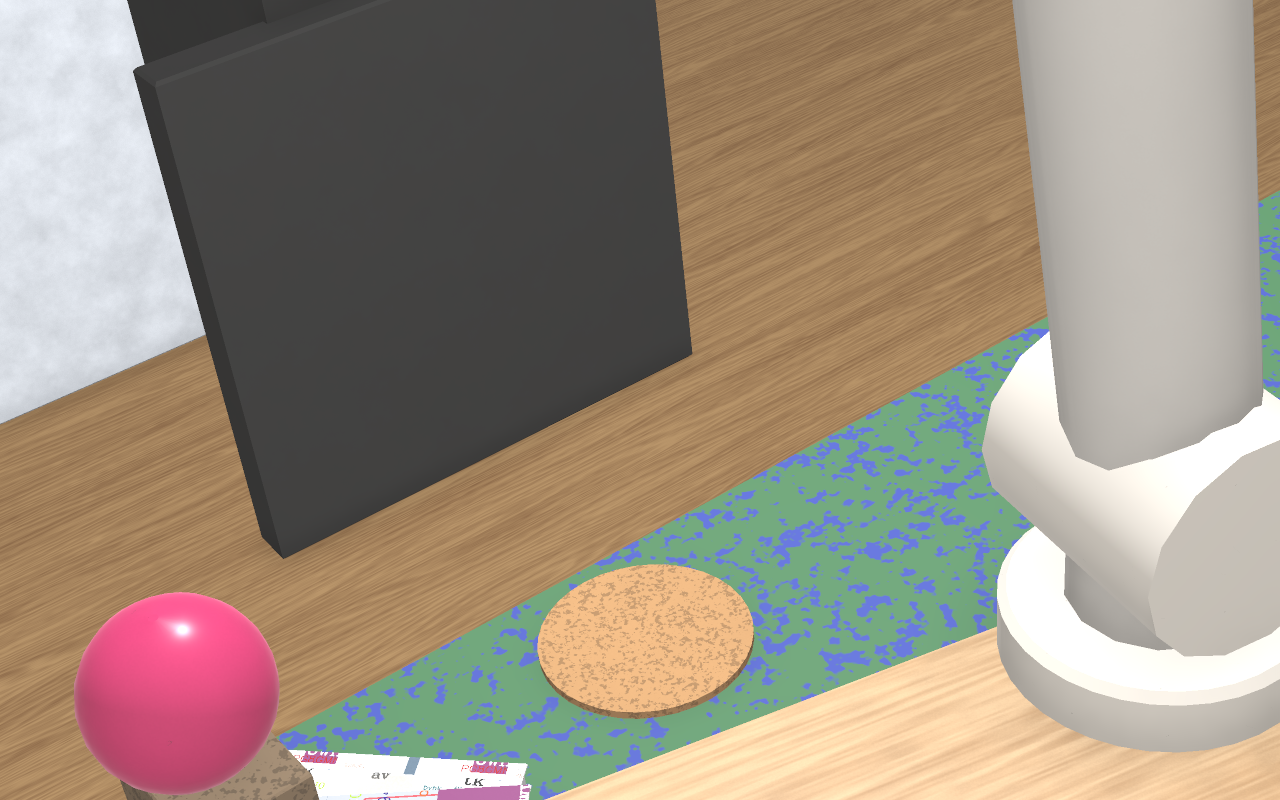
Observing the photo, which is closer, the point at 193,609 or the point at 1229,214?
the point at 193,609

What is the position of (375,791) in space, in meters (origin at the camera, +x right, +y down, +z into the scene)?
(-0.107, 0.159, 0.787)

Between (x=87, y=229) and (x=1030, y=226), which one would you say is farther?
(x=1030, y=226)

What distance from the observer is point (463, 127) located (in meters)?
2.25

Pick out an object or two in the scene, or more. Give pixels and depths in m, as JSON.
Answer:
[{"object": "ball", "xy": [176, 693], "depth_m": 0.614}]

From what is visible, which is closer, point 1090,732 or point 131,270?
point 1090,732

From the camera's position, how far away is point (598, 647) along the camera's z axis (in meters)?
0.90

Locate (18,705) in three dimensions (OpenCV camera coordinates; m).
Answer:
(-0.705, 0.347, 2.201)

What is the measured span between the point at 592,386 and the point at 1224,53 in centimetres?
191.8

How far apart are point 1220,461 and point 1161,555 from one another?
0.04 meters

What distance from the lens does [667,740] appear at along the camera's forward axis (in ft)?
2.79

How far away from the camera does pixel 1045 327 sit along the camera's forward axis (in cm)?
108.1

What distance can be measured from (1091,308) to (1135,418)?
53 mm

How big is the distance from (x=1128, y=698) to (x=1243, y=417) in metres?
0.13

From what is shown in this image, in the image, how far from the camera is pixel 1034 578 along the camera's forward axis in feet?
2.82

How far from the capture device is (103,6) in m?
2.50

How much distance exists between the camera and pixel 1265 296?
1083 mm

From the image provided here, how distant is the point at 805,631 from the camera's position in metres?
0.90
